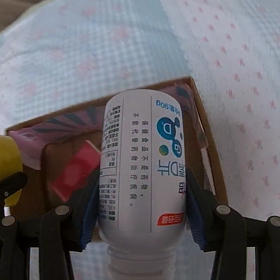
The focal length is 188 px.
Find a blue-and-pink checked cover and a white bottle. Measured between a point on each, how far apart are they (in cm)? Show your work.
Blue-and-pink checked cover: at (263, 40), depth ≈ 28.4 cm
White bottle: at (140, 162), depth ≈ 9.6 cm
Gap in the image plane ≈ 30.4 cm
Depth gap = 28.4 − 9.6 = 18.8 cm
Total distance = √(gap in the image plane² + depth gap²) = √(30.4² + 18.8²) = 35.7 cm
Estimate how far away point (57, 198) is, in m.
0.302
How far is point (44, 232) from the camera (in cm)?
6.1
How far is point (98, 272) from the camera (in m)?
0.249
